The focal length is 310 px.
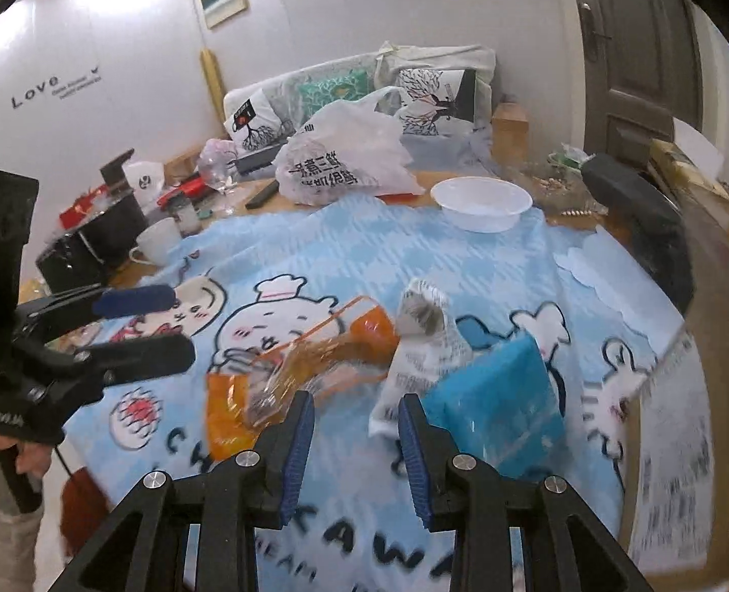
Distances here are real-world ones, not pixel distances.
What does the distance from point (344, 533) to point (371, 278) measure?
0.831 feet

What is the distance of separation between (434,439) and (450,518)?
2.6 cm

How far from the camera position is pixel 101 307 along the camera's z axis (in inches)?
5.88

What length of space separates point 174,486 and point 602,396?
10.53 inches

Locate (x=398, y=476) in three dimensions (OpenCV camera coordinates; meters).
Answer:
(0.023, 0.115, 0.175)

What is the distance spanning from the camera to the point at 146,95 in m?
1.339

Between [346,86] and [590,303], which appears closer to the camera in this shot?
[590,303]

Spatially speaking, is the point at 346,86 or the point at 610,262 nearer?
the point at 610,262

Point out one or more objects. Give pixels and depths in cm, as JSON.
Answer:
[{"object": "blue packet", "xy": [500, 404], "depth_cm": 14.0}, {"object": "white plastic shopping bag", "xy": [343, 155], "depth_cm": 42.1}, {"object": "white bowl", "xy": [480, 200], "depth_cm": 42.8}, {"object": "white printed packet", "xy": [422, 333], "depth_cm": 22.2}, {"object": "orange snack packet", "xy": [272, 383], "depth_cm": 23.4}, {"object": "white mug", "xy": [160, 241], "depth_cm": 44.3}]

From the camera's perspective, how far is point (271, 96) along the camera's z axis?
64.01 inches

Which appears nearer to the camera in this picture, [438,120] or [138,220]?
[138,220]

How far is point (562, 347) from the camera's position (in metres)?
0.222

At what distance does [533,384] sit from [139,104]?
2.298 meters

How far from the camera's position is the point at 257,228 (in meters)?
0.506

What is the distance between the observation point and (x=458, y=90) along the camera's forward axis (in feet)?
3.878

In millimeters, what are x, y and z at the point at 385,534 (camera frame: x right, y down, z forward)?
(14, 140, 145)

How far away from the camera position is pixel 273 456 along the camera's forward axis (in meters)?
0.074

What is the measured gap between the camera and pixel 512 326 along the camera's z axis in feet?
0.844
